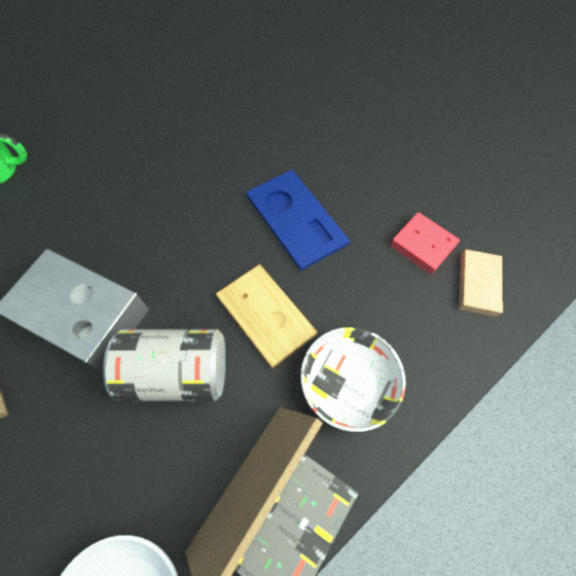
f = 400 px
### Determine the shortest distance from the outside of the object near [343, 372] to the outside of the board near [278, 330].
2.0 cm

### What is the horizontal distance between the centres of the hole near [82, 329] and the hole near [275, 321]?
20.9 cm

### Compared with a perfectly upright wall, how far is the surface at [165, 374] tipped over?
60°

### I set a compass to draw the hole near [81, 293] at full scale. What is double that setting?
2.5 cm

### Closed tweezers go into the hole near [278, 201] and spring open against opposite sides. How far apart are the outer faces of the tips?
3.8 cm

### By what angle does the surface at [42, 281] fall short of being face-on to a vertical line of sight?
0°

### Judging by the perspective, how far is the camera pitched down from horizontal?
65°

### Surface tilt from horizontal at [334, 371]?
0°

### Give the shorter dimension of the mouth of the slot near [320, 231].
1.5 cm

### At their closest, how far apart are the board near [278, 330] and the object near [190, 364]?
3.0 cm

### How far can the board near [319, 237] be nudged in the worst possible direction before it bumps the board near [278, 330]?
3.8 cm

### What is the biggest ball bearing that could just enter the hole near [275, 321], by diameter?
2.4 cm

